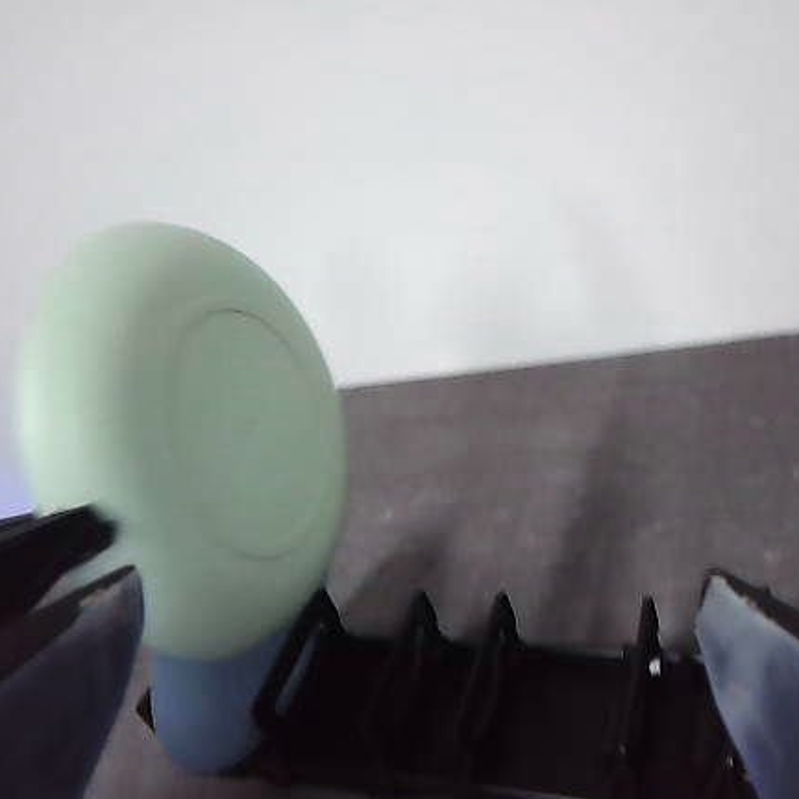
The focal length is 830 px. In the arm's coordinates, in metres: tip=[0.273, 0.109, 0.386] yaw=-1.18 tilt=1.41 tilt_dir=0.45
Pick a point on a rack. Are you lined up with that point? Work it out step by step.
Rack: at (557, 724)
Spot straight below the gripper: below the image
Gap right in the image ≈ -0.021 m
Gap up in the image ≈ 0.259 m
Image right, in the arm's axes = (cos(yaw), sin(yaw)) = (cos(-1.18), sin(-1.18)) = (0.381, -0.925)
Image up, in the arm's axes = (-sin(yaw), cos(yaw)) = (0.925, 0.381)
Move = gap right * image right + gap up * image up = -0.021 * (0.381, -0.925) + 0.259 * (0.925, 0.381) = (0.232, 0.118) m
New position = tip + move = (0.273, 0.109) + (0.232, 0.118) = (0.505, 0.227) m
Distance to move = sqrt(0.232^2 + 0.118^2) = 0.260 m
Lined up (within 0.02 m)? 0.260 >= 0.02, so no
